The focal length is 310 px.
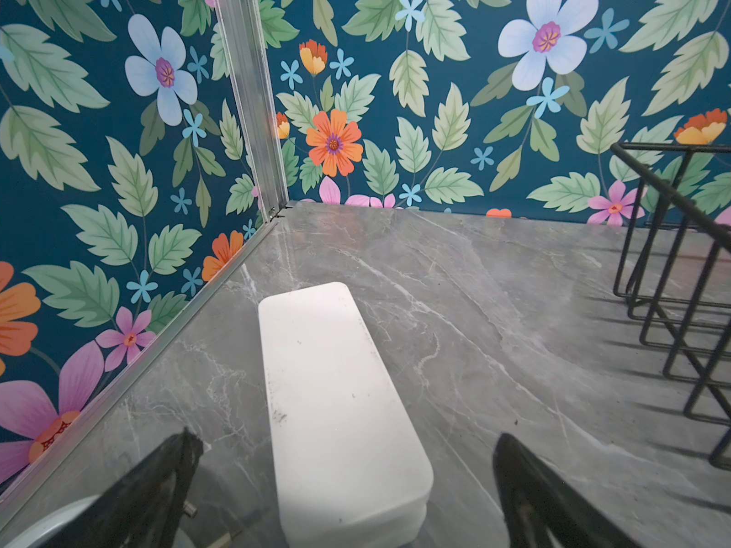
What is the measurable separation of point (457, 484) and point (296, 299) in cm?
14.9

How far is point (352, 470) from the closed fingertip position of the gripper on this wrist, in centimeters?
5.3

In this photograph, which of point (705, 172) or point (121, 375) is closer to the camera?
point (121, 375)

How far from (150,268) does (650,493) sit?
418 millimetres

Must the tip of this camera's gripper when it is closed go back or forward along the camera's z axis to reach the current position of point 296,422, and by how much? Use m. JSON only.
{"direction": "forward", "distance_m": 0.060}

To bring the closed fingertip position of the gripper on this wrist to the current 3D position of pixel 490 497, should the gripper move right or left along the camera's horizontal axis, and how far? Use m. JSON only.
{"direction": "right", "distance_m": 0.078}

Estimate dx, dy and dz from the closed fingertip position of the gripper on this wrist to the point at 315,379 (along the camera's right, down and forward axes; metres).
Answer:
(-0.022, 0.005, 0.080)

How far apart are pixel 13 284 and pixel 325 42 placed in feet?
1.300

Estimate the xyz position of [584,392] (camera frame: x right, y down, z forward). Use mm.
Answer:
(153, 79, 228)

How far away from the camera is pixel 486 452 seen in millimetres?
195

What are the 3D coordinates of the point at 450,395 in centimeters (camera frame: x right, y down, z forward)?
(6.0, 8.2, 22.5)

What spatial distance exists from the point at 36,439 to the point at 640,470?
0.423 m

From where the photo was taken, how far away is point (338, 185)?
0.487 m

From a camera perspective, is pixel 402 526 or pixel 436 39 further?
pixel 436 39

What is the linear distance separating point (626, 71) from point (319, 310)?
39.4 centimetres

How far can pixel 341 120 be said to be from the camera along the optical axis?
1.433 feet

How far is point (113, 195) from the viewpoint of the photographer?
0.260 m

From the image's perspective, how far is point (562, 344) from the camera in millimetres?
263

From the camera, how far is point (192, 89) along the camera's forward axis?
32.6cm

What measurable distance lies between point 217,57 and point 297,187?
197 mm

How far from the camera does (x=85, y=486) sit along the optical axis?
0.583 ft

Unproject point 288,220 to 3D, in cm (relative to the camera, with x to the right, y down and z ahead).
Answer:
(-11.7, -7.4, 44.9)

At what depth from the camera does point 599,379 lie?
0.236 metres

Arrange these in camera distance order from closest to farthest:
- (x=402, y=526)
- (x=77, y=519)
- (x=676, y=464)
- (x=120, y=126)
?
(x=77, y=519) → (x=402, y=526) → (x=676, y=464) → (x=120, y=126)

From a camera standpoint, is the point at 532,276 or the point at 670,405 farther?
the point at 532,276

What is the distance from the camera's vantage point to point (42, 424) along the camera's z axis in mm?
226

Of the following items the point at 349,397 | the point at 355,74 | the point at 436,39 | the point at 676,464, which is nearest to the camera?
the point at 349,397
